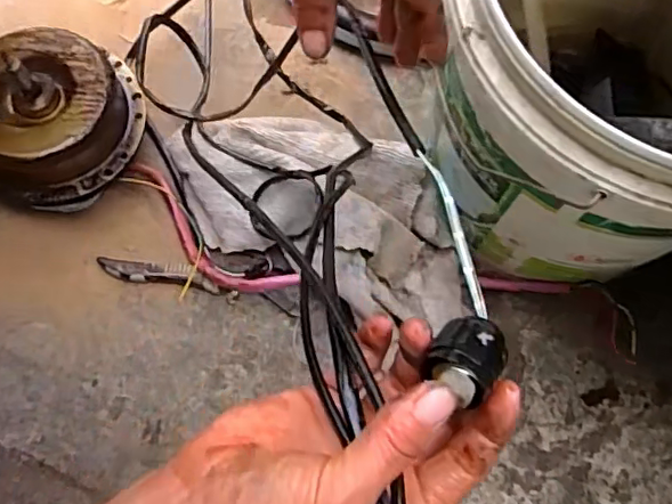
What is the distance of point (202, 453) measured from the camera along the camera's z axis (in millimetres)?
242

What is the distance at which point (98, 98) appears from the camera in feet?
1.623

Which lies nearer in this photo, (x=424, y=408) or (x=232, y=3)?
(x=424, y=408)

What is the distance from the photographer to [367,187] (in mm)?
527

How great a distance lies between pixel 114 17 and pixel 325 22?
1.288 ft

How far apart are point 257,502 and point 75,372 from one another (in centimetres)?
35.3

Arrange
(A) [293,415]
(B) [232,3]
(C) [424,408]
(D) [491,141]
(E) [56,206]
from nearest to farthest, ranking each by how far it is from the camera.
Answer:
(C) [424,408] → (A) [293,415] → (D) [491,141] → (E) [56,206] → (B) [232,3]

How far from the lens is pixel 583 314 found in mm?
556

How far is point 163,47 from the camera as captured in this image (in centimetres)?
59.7

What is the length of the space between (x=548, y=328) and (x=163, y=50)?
42.8 cm

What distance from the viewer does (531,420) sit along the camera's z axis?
52.2 centimetres

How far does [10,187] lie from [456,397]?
428 millimetres

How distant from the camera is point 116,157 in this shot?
1.716ft

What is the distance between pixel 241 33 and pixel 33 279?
0.974 feet

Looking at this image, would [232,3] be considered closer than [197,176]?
No

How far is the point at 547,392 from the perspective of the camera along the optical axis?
52.9cm

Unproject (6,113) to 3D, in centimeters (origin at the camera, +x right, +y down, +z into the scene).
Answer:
(-25.8, -10.9, 50.4)

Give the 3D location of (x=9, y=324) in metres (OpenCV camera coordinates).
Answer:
(-0.266, 0.059, 0.525)

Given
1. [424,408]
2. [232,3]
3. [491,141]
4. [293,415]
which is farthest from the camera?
[232,3]

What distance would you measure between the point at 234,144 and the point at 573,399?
34.8 centimetres

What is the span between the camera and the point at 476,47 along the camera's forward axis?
0.340 m

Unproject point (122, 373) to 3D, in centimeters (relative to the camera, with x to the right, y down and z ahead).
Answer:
(-17.2, 9.8, 51.8)

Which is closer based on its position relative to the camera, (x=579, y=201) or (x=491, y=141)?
(x=579, y=201)
